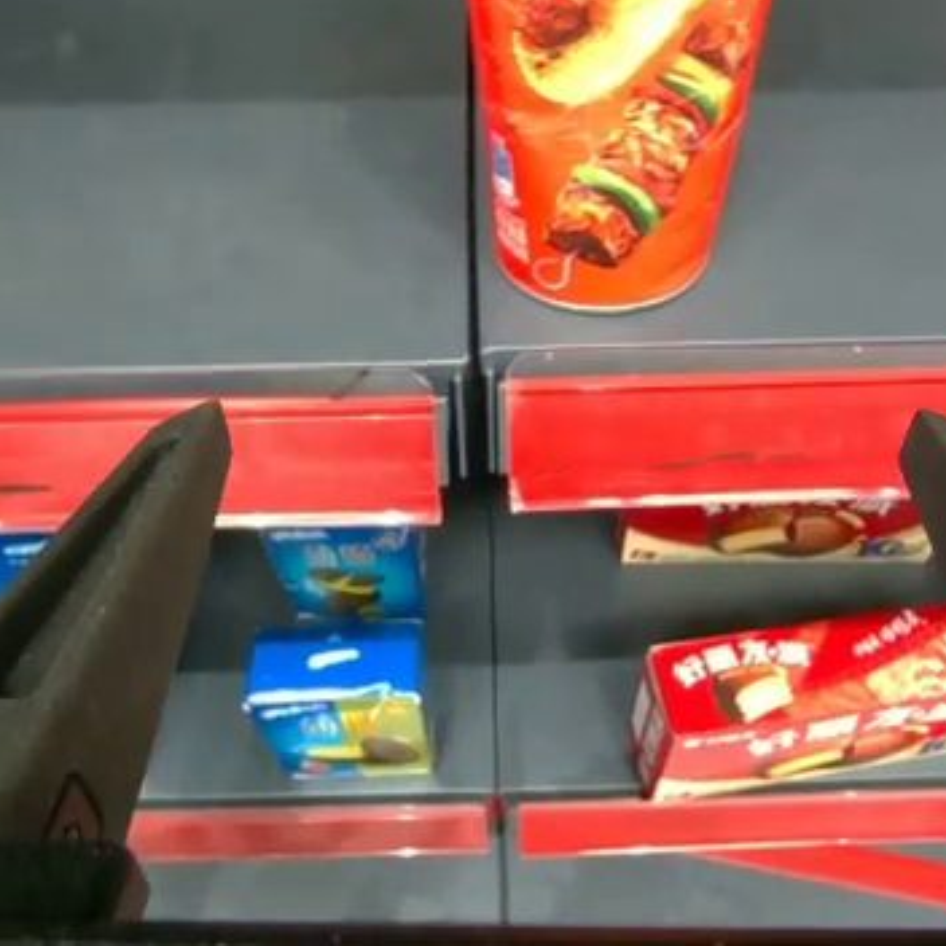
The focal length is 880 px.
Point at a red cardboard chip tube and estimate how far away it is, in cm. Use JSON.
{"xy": [611, 127], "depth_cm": 21.8}
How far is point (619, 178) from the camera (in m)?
0.227
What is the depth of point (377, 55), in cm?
35.5
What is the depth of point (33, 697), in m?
0.076
